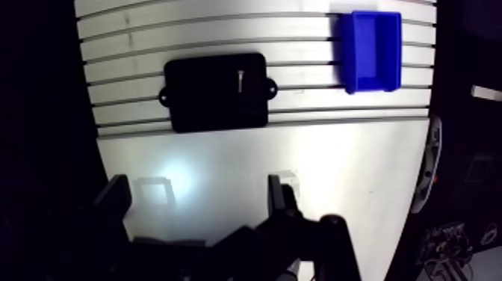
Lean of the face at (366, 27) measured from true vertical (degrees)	89°
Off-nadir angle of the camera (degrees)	22°
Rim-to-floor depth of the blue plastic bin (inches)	2.9 in
